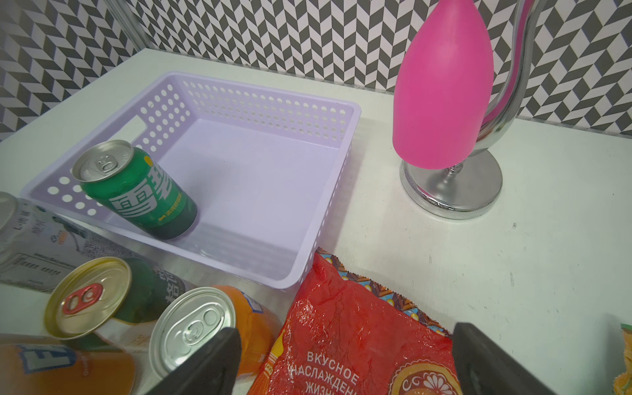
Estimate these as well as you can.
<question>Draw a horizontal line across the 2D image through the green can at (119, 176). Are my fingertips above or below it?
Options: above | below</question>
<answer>below</answer>
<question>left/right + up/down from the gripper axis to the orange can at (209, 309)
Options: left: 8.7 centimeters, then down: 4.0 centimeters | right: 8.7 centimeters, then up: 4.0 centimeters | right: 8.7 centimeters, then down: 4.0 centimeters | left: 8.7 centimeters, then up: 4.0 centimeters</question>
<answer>left: 8.7 centimeters, then down: 4.0 centimeters</answer>
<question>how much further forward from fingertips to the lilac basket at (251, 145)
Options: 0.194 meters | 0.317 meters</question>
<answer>0.317 meters</answer>
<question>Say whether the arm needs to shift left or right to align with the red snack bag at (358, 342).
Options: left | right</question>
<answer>right</answer>
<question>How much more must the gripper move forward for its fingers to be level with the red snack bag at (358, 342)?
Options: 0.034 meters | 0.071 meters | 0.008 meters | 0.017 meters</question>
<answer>0.071 meters</answer>
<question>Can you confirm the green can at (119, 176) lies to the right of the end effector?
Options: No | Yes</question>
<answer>No</answer>
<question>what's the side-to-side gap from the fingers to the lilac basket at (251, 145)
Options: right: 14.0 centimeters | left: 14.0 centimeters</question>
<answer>left: 14.0 centimeters</answer>
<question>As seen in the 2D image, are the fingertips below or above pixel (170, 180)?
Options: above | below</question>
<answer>below</answer>
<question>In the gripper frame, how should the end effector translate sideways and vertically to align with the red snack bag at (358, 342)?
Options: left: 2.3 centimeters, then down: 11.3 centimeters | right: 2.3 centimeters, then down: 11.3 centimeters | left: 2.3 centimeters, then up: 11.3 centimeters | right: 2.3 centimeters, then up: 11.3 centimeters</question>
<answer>right: 2.3 centimeters, then down: 11.3 centimeters</answer>
